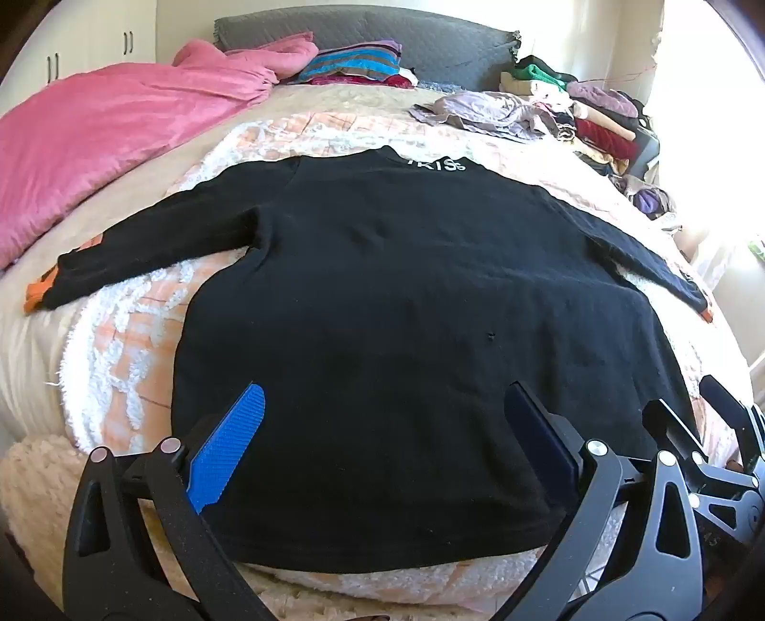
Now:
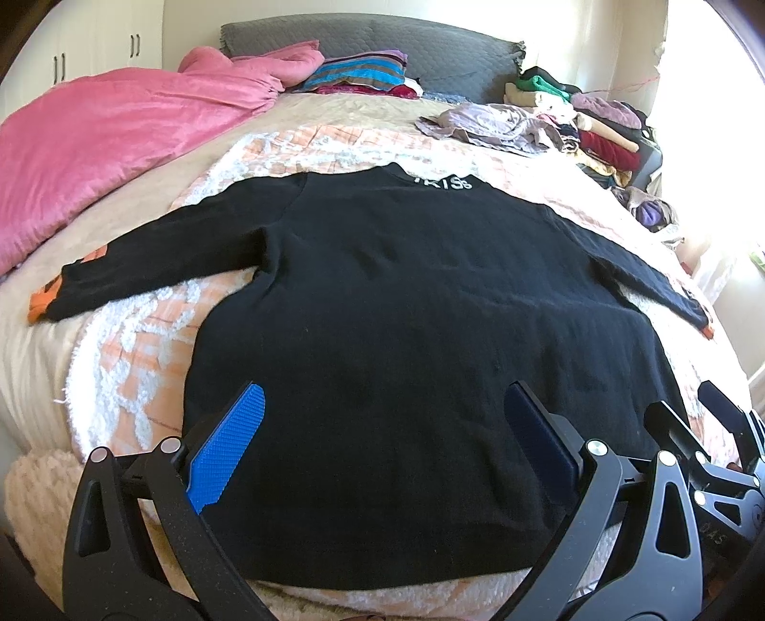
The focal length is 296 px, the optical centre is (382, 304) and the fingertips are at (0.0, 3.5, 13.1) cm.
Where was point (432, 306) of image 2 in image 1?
[424, 280]
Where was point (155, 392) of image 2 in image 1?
[147, 371]
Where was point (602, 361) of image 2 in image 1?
[600, 337]
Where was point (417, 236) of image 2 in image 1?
[409, 214]
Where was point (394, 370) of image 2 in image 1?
[384, 342]
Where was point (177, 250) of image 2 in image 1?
[171, 233]
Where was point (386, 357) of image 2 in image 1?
[377, 328]
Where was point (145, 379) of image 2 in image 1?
[137, 358]
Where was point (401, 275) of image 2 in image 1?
[394, 251]
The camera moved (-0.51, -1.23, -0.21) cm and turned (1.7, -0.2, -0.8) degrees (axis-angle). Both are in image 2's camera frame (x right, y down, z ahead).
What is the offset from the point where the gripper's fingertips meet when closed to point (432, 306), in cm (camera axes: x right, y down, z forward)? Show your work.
Match in image 1: (424, 280)
Lens distortion: small
With the camera's turn undone = (424, 280) rotated by (-1.7, 0.2, 0.8) degrees = (425, 289)
Parallax in y = 289 - 306 = -17 px
Pixels from centre = 289 - 304 = -15 px
Depth = (focal length × move down - pixels from centre × move ahead) / parallax = (296 × (-1.23) - (-15) × (-0.21)) / (-17) = (-364.08 - 3.15) / (-17) = -367.23 / (-17) = 21.6 cm
Right of the camera = (x - centre x) × depth / focal length = (432 - 382) × 21.6 / 296 = 3.6 cm
Down from the camera = (y - centre y) × depth / focal length = (306 - 304) × 21.6 / 296 = 0.1 cm
Offset = (right, down, depth) - fingertips = (3.6, 0.1, 21.6) - (0.0, 3.5, 13.1) = (3.6, -3.4, 8.5) cm
Between the fingers? no
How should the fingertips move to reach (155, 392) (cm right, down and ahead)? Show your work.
Match in image 1: (147, 371)
Lens distortion: too large to triangulate
Depth ≈ 14.9 cm
Right of the camera ≈ -15.3 cm
Down from the camera ≈ 5.9 cm
Offset = (right, down, depth) - fingertips = (-15.3, 5.9, 14.9) - (0.0, 3.5, 13.1) = (-15.3, 2.4, 1.8) cm
Between the fingers? no
